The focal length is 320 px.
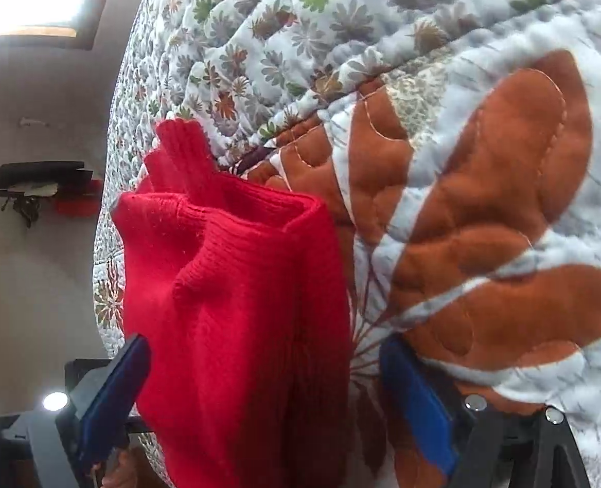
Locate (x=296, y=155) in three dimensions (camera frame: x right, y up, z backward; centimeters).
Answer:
(-0.1, 3.5, -12.1)

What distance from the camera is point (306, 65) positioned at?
10.1cm

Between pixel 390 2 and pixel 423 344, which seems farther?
pixel 423 344

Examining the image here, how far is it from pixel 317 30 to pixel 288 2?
0.062 ft

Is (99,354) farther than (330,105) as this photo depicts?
Yes

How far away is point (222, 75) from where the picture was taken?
13.7 cm

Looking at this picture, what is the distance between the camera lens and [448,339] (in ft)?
0.286

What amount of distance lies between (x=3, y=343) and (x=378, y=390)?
2680 mm

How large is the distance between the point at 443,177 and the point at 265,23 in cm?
9.0

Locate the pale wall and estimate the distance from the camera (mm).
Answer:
(6, 277), 1561 mm

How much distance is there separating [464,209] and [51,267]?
2.634 m

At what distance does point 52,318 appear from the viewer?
179.5 cm

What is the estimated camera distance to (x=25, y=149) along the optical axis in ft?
5.628

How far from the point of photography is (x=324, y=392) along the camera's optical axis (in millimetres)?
110

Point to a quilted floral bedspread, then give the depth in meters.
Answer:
[367,10], 0.077 meters

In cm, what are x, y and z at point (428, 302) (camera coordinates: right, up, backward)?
(4.1, -1.8, -9.3)

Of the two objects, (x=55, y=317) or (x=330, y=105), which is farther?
(x=55, y=317)

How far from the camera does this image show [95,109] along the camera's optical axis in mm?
2079

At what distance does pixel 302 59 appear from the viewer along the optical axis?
0.332ft
